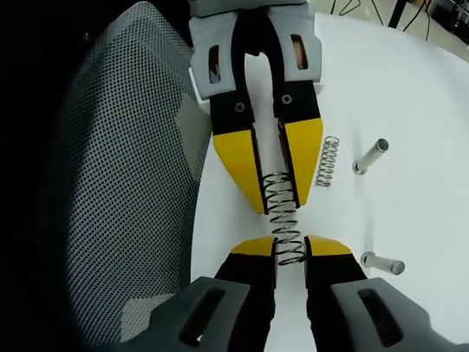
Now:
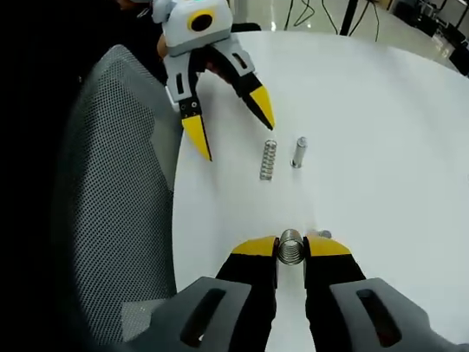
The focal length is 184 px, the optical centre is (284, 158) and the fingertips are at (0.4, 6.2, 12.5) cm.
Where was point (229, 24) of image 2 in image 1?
out of view
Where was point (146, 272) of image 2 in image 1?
[157, 271]
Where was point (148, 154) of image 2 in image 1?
[172, 136]
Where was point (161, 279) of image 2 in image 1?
[174, 279]
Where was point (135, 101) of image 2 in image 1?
[160, 72]
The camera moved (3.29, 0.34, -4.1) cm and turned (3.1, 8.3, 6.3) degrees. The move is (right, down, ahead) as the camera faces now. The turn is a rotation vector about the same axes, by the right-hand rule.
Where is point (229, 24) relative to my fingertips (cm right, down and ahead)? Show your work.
In image 1: out of view, so can't triangulate
Depth: about 15.1 cm
Right of the camera: about -5.8 cm
Down from the camera: about -14.2 cm
Offset = (right, down, depth) - fingertips = (-5.8, -14.2, 15.1) - (0.4, 6.2, 12.5) = (-6.2, -20.4, 2.6) cm
If I closed now, would that point be between the fingertips? no
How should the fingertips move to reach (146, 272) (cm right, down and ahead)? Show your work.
In image 1: (157, 271)
Lens distortion: large, but it mostly cancels out here
Without the rotation = (157, 271) rotated by (-3.1, -8.3, -6.3) degrees = (123, 317)
Parallax in y = 317 - 272 = 45 px
Pixels from centre = 317 - 158 = 159 px
Depth = (focal length * move down - pixels from centre * move ahead) / parallax = (184 * 0.34 - 159 * (-4.1)) / 45 = (62.56 - (-651.9)) / 45 = 714.46 / 45 = 15.9 cm
Right of the camera: about -18.6 cm
Down from the camera: about 15.5 cm
Offset = (right, down, depth) - fingertips = (-18.6, 15.5, 15.9) - (0.4, 6.2, 12.5) = (-19.0, 9.3, 3.4) cm
If I closed now, would that point be between the fingertips? no
